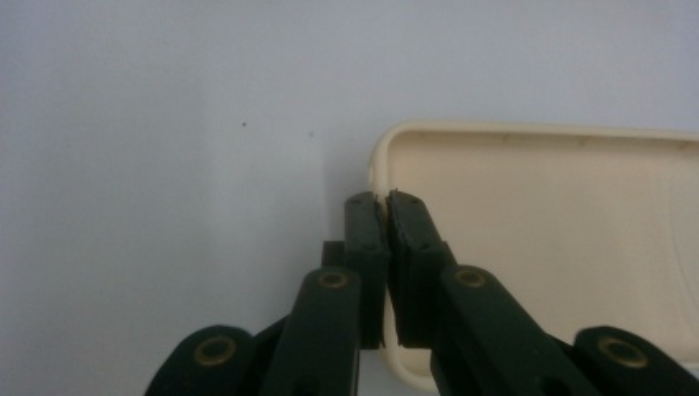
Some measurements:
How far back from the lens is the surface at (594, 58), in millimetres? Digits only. 186
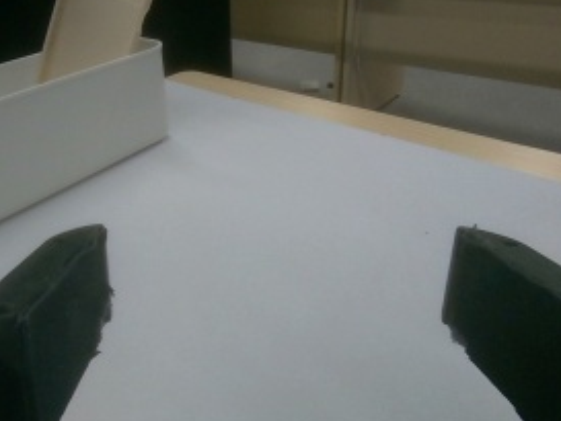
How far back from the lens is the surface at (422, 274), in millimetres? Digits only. 286
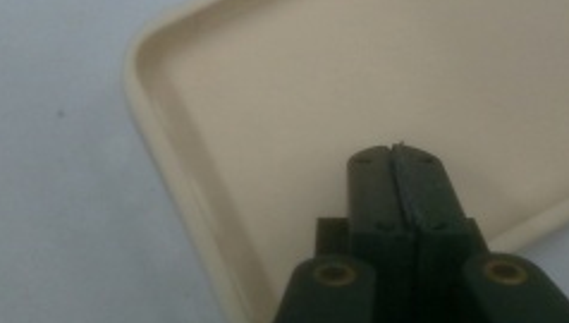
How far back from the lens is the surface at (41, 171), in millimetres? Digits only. 126
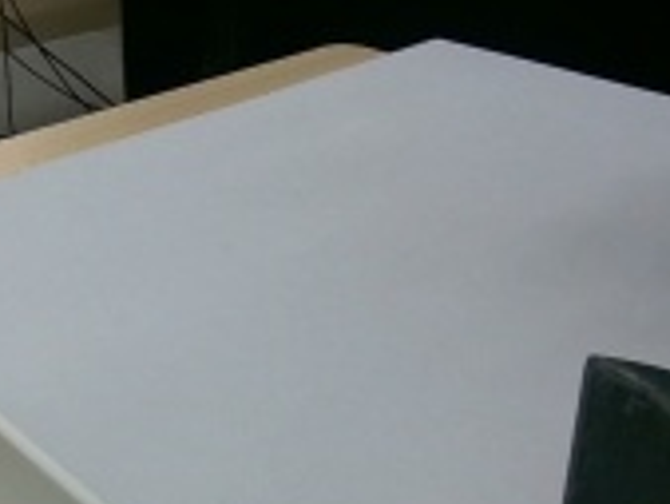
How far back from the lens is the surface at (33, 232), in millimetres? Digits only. 415
